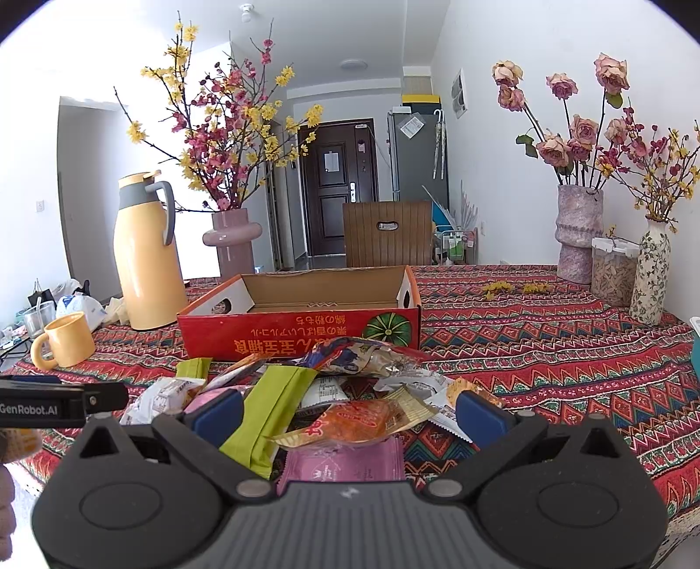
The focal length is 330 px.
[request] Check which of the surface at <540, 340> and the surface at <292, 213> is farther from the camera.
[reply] The surface at <292, 213> is further.
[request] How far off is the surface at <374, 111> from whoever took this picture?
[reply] Looks like 4.02 m.
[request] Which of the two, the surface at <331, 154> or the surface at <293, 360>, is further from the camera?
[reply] My answer is the surface at <331, 154>.
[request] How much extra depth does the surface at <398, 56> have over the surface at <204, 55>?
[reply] The gap is 0.60 m.
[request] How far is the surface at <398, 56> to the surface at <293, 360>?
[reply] Roughly 3.89 m in a straight line.
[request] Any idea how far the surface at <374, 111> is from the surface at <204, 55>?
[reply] About 2.58 m, straight-line.
